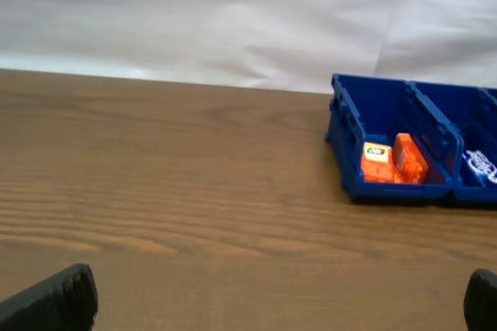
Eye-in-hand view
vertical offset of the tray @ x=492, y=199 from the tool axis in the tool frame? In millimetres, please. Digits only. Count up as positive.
-144
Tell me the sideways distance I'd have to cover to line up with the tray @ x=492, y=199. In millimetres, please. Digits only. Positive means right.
208
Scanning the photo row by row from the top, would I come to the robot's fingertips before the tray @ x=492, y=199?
no
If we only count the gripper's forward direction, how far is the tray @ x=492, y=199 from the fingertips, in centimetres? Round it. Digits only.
27
